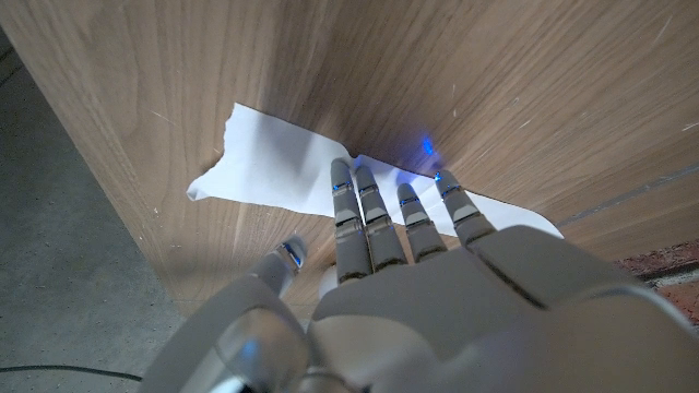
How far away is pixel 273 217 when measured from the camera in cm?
20.8

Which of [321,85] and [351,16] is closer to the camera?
[351,16]

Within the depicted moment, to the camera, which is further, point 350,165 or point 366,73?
point 350,165

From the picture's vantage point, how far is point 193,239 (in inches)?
9.18

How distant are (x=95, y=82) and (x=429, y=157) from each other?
0.18 metres

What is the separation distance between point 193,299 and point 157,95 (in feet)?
1.17

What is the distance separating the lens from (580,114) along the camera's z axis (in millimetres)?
136

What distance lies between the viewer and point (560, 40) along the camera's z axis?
0.11 metres

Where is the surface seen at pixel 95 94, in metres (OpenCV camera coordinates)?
(-0.120, -0.048, 0.118)

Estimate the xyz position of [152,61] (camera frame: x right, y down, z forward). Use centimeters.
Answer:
(-8.4, -5.7, 10.7)

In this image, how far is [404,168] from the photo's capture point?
0.544 ft

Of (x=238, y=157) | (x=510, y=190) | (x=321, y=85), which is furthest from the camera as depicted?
(x=510, y=190)

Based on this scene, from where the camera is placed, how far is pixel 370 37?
0.10 m

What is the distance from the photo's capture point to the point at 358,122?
5.33 inches

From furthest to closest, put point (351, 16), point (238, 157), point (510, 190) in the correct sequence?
point (510, 190), point (238, 157), point (351, 16)

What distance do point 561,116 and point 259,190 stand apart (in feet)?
0.63

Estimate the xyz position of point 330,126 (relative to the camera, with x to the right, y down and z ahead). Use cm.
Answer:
(-0.8, -4.0, 13.7)

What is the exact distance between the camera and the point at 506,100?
0.13 meters

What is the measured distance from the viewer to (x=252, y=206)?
195mm

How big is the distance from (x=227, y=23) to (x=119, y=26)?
43mm

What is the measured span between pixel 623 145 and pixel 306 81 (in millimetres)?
203
